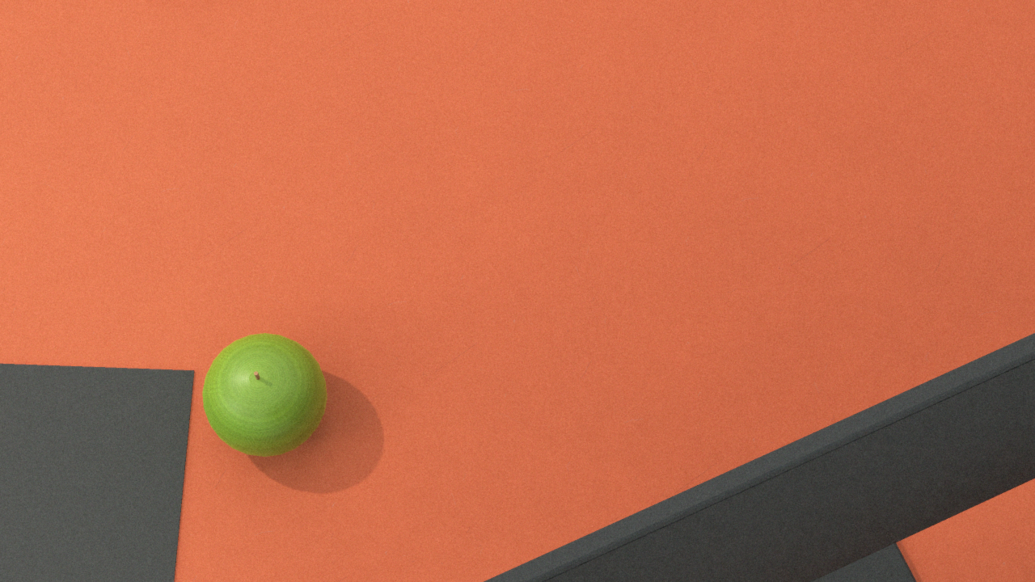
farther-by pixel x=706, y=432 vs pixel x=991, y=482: 0.19 meters
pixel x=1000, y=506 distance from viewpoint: 1.28 meters
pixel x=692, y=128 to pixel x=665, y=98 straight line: 0.03 meters
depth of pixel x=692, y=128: 1.36 meters
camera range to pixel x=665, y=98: 1.37 meters
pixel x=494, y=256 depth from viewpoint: 1.33 meters
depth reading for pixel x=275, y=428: 1.23 meters
